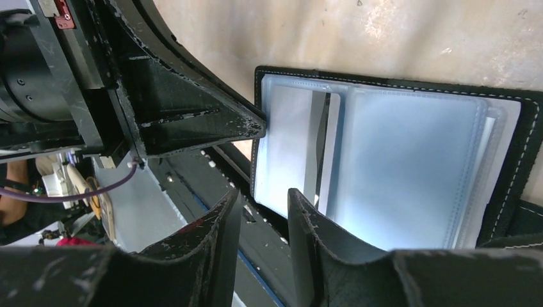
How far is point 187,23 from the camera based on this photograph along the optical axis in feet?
0.84

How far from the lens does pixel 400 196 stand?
0.445 feet

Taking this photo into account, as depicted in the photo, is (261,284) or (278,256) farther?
(261,284)

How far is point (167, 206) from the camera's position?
39.1 centimetres

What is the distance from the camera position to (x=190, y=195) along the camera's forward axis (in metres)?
0.32

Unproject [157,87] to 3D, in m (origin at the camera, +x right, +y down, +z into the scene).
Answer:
(-0.068, -0.040, 0.164)

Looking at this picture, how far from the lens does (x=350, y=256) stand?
6.5cm

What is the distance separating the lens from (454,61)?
0.11 metres

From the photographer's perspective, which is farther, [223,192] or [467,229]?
[223,192]

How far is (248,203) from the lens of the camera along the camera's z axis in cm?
25.0

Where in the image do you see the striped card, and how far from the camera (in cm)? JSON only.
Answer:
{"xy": [323, 147], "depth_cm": 16.3}

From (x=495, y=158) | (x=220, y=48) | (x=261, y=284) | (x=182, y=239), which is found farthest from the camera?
(x=261, y=284)

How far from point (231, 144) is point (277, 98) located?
86 mm

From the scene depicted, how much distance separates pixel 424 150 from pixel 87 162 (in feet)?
2.74

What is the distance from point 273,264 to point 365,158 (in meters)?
0.14

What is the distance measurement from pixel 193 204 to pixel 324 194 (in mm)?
197

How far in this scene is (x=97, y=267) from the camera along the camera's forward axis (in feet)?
0.10

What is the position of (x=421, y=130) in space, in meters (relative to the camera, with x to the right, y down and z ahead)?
(0.066, -0.011, 0.122)
